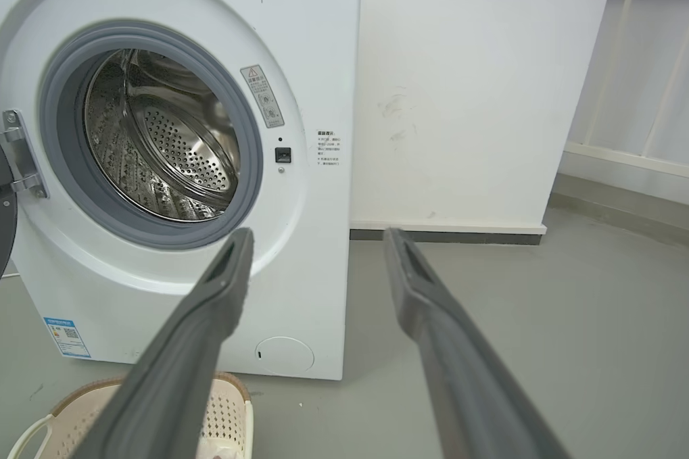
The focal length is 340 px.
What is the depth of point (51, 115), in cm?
48.4
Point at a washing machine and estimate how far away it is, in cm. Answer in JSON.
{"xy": [117, 111], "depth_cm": 80.2}
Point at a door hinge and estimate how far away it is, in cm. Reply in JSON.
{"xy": [13, 140], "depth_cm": 48.8}
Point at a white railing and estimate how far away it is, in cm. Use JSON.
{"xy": [602, 152], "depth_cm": 138.1}
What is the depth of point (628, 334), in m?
0.773
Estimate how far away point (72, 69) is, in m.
0.452
